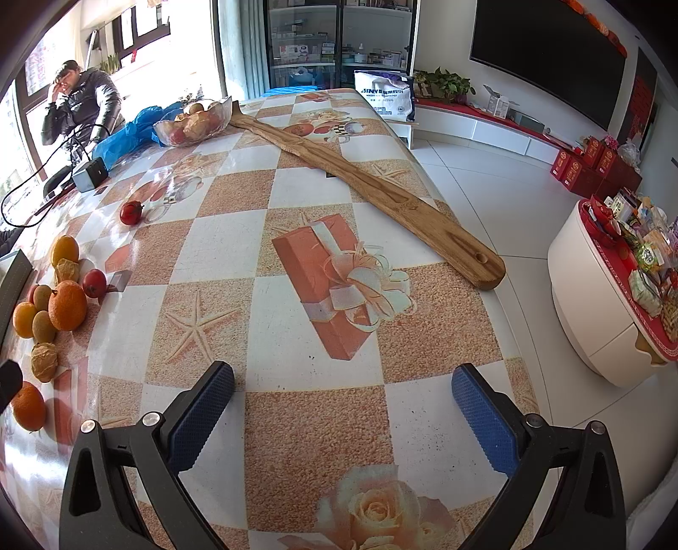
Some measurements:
What's the as-the-crow-flies distance from point column 472, row 199 to the long wooden paddle at column 364, row 181?
=> Roughly 49.0 inches in a straight line.
How far does the camera sit from the long wooden paddle at column 364, row 181?
=> The depth is 7.4 inches.
I want to know how far point column 497, row 279 is from the camera.
=> Its depth is about 5.1 inches.
Which is nearer in depth, point column 540, row 345 or point column 399, row 354?
=> Point column 399, row 354, by the look of it.
Determine the distance from point column 172, row 269 to point column 439, row 196.
=> I get 8.4 inches.
How far away from the viewer does point column 460, row 340 sit?
=> Maybe 4.7 inches.
